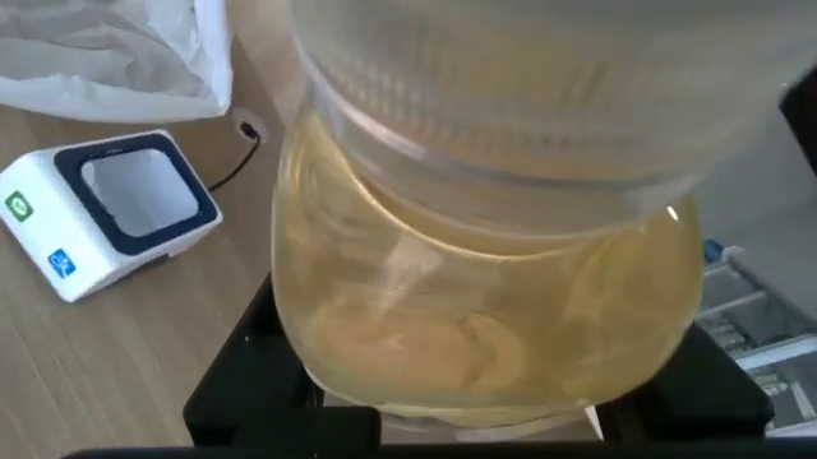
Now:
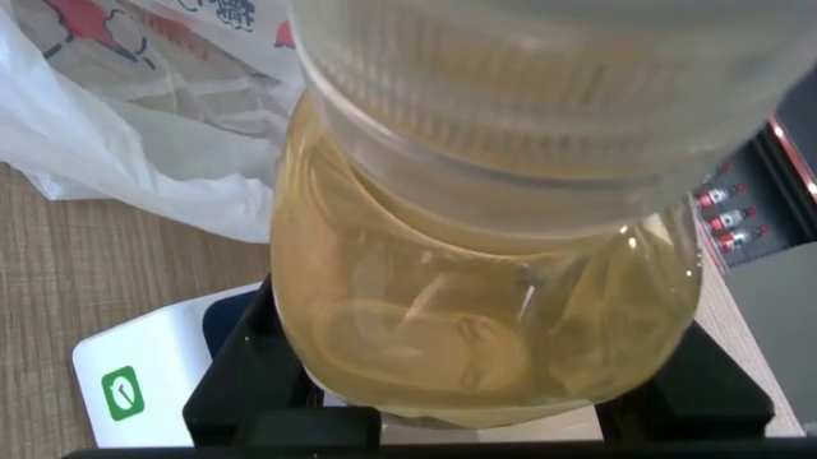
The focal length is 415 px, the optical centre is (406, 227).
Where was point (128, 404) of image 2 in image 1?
[23, 212]
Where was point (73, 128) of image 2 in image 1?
out of view
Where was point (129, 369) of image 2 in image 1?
[19, 193]
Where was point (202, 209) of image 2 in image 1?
[37, 97]
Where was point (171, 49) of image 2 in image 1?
out of view
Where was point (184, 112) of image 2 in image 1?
[25, 35]
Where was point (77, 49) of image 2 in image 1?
out of view
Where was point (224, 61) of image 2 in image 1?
out of view
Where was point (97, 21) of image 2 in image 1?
out of view
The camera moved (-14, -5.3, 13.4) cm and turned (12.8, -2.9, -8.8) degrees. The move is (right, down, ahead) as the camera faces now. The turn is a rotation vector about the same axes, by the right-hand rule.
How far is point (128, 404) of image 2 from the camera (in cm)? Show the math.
Same point in image 1: (23, 212)
Lens distortion: small
Without the rotation = (23, 212) rotated by (-12.8, 2.9, 8.8) degrees = (59, 249)
Parallax in y = 249 - 404 = -155 px
Pixels from centre = 249 - 227 = 22 px
Depth = (focal length · move down - pixels from centre · move ahead) / parallax = (415 · (-5.3) - 22 · 13.4) / (-155) = (-2199.5 - 294.8) / (-155) = -2494.3 / (-155) = 16.1 cm
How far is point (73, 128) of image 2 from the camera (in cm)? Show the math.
Same point in image 1: out of view, so can't triangulate
Estimated depth ≈ 13.7 cm
